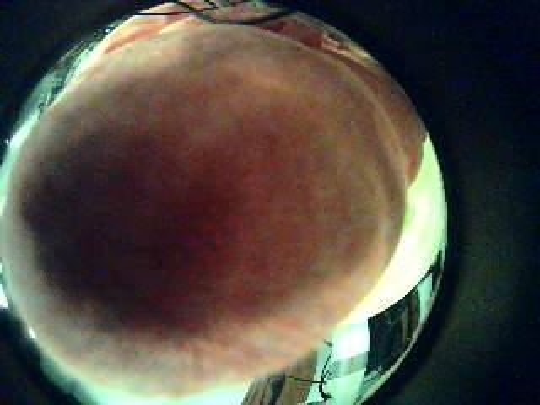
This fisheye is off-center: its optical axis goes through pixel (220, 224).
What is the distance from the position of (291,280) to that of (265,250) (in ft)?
0.038

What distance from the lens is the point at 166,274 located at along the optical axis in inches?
0.91

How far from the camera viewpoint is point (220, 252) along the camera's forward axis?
0.025 m

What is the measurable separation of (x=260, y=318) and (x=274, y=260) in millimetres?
15

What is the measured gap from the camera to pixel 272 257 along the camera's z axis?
27 millimetres

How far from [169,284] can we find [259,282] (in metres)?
0.020

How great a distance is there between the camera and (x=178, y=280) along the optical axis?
2.4cm

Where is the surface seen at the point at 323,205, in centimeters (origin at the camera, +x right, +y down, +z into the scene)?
(2.5, -0.5, 2.6)

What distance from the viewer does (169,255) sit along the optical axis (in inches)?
0.92

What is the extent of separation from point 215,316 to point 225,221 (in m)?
0.022

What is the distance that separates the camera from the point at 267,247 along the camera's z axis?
0.088 feet

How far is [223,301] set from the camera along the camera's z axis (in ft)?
0.085

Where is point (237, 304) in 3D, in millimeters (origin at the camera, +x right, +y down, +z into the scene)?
(4, 19, 26)

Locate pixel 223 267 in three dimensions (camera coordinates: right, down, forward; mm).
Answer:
(1, 9, 26)

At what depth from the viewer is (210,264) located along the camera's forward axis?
2.5cm

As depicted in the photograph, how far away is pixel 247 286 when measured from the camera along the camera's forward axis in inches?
1.06

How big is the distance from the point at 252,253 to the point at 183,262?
0.048 ft
